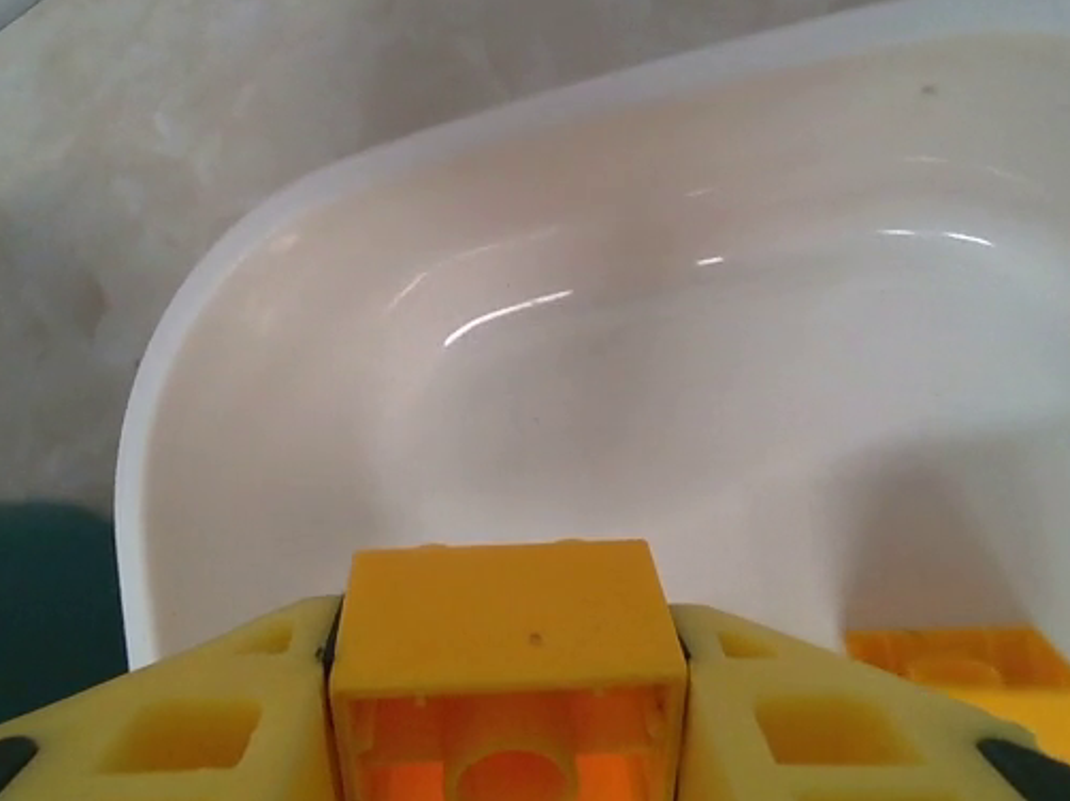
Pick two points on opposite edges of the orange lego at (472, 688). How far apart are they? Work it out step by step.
True size ≈ 3.1 cm
Endpoints: (329, 688), (685, 688)
Apparent size = 685 - 329 = 356 px
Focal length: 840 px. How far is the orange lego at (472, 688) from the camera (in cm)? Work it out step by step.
Depth = focal length · true size / apparent size = 840 · 3.1 / 356 = 7.3 cm
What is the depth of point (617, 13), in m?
0.171
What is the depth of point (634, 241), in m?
0.151
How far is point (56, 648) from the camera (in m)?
0.153
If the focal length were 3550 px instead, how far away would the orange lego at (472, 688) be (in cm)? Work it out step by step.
Depth = focal length · true size / apparent size = 3550 · 3.1 / 356 = 30.9 cm
